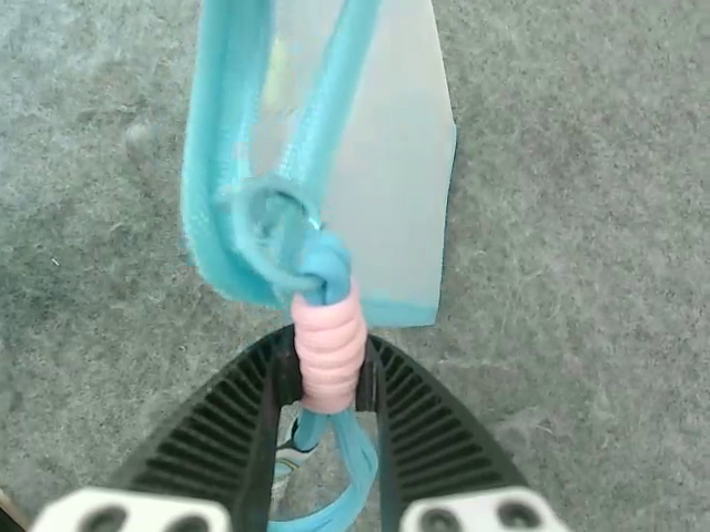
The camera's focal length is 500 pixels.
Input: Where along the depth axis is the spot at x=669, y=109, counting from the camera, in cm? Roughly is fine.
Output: 35cm.
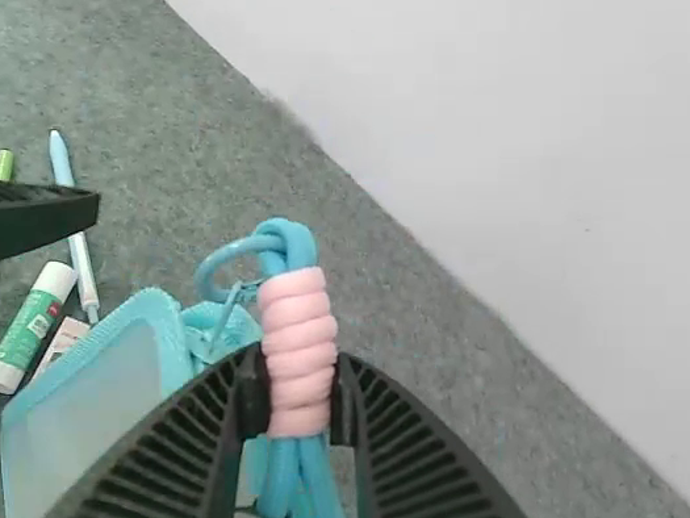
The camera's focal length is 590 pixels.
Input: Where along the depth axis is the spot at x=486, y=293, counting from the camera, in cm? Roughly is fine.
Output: 60cm.
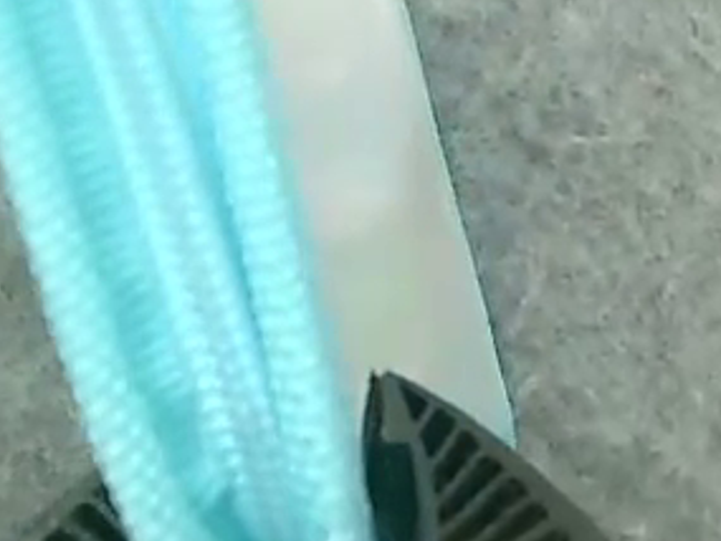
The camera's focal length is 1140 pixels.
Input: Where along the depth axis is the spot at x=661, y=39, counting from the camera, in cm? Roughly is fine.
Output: 31cm.
